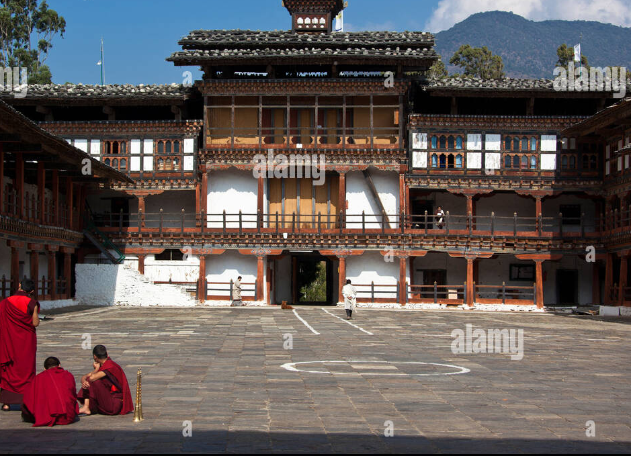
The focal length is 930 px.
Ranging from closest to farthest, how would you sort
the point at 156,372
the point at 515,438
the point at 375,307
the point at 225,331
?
1. the point at 515,438
2. the point at 156,372
3. the point at 225,331
4. the point at 375,307

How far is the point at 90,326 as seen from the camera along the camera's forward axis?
30.2 metres

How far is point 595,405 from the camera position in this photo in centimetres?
1434

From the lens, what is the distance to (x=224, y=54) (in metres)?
48.2

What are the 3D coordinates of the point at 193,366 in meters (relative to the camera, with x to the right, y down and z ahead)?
(-2.46, 2.78, 18.66)

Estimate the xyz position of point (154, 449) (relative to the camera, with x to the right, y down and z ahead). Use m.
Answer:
(-1.81, 2.49, 10.46)

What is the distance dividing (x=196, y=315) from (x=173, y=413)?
26.4m

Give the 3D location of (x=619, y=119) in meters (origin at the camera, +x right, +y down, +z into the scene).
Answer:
(14.25, -5.08, 43.79)

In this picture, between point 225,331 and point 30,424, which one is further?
point 225,331

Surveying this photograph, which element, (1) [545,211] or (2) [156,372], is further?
(1) [545,211]

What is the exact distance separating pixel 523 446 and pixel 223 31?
42.8m

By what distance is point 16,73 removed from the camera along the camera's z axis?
7003cm

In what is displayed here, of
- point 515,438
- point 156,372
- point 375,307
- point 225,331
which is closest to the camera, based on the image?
point 515,438

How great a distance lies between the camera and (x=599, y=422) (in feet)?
41.6

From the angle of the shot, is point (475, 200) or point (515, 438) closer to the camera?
point (515, 438)

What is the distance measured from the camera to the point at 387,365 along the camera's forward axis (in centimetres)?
1960

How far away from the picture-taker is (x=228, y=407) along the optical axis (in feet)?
44.1

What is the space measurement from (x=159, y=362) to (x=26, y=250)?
2344 centimetres

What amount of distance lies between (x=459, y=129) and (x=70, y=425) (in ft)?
132

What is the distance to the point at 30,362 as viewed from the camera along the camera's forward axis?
1256 cm

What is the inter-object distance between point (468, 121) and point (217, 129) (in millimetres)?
13522

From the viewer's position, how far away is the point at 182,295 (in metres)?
47.5

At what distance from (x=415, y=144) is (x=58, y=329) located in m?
26.3
